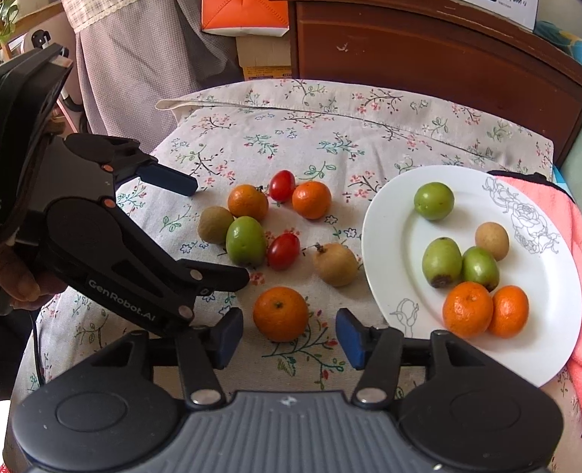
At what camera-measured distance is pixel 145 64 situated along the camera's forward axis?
411 millimetres

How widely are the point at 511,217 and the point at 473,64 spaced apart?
0.207m

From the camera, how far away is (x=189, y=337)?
3.28 inches

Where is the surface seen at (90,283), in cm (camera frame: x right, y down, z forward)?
(-8.7, 1.9, 9.8)

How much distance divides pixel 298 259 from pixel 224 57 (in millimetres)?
471

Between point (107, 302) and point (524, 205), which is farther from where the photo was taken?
point (524, 205)

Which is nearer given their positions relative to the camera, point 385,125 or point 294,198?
point 294,198

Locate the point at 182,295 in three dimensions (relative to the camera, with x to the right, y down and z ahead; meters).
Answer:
(-0.054, 0.029, 0.131)

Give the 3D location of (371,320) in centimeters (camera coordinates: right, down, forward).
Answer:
(5.0, 5.1, 16.2)

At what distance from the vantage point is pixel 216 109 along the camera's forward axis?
13.72 inches

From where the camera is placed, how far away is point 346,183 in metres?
0.242

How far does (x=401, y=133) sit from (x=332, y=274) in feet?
0.736

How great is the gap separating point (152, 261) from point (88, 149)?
106mm

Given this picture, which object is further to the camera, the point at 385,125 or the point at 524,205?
the point at 385,125

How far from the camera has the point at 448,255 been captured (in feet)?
0.507

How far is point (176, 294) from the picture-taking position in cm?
11.7

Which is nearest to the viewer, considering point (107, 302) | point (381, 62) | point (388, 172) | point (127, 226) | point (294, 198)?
point (107, 302)

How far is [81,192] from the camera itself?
121mm

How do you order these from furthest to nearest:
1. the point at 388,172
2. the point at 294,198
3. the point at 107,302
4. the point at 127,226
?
the point at 388,172
the point at 294,198
the point at 127,226
the point at 107,302

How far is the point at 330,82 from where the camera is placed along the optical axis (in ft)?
1.049

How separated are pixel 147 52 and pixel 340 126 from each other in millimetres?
402

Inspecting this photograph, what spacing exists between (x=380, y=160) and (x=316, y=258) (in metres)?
0.142

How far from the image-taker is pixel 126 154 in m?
0.185
